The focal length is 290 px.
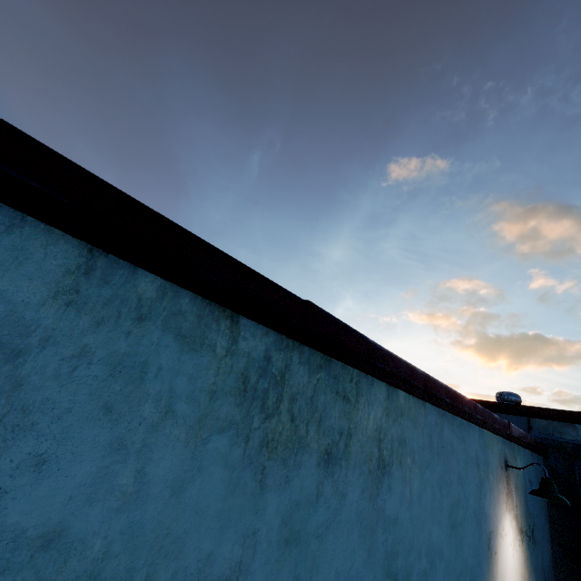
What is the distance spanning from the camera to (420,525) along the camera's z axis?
2.73 meters

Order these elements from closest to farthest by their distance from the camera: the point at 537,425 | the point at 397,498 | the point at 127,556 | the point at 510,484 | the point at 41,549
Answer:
the point at 41,549
the point at 127,556
the point at 397,498
the point at 510,484
the point at 537,425

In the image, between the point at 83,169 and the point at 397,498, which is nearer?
the point at 83,169

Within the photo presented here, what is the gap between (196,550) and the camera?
1.38m

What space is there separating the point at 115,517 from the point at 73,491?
0.21 metres

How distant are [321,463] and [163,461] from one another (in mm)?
1109

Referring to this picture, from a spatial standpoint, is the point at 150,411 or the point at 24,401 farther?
the point at 150,411

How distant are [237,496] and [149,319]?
1051 mm

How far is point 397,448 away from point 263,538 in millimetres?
1515

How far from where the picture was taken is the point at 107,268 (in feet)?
4.24

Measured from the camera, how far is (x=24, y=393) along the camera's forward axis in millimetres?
1060

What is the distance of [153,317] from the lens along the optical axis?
54.9 inches

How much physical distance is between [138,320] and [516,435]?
6.32 m

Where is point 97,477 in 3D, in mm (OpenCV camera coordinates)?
(-774, 752, 1166)

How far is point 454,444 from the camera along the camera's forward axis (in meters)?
3.48

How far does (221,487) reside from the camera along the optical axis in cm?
150

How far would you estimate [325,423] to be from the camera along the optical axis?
6.80 feet

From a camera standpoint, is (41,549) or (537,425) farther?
(537,425)

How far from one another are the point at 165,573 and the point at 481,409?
425cm

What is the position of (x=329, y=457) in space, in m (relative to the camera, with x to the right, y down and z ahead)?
(0.27, 1.17, 2.05)

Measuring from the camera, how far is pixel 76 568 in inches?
42.8

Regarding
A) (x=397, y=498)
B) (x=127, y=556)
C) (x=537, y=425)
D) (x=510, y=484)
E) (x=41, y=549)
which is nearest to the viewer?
(x=41, y=549)

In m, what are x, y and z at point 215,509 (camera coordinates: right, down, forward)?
(-0.38, 1.10, 1.46)
